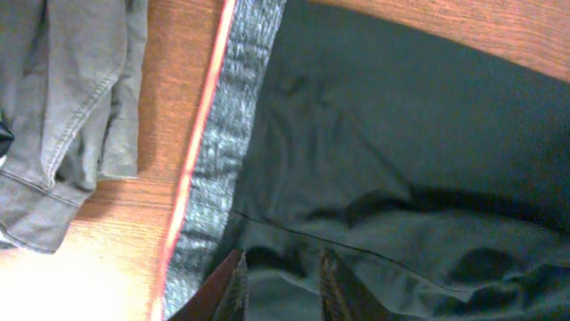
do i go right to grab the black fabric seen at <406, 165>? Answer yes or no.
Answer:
Yes
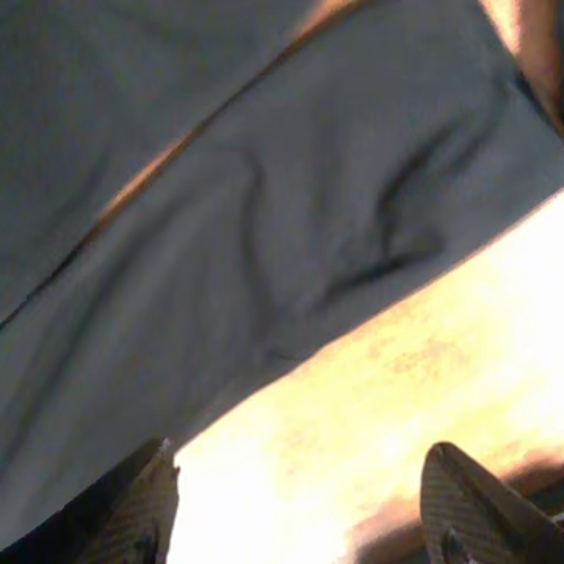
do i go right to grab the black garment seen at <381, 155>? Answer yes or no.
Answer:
Yes
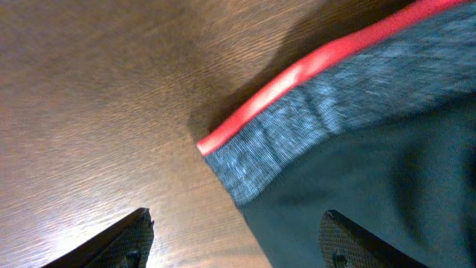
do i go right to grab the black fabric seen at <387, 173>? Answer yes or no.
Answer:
Yes
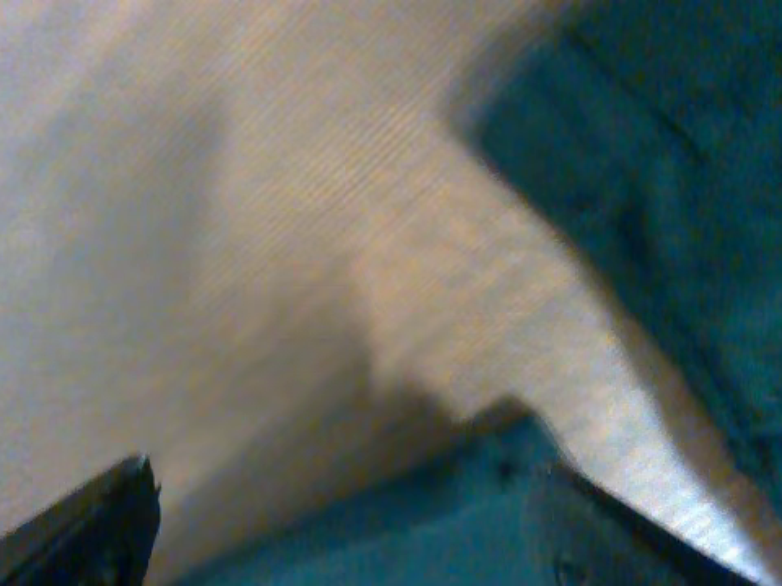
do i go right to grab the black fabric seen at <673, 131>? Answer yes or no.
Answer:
Yes
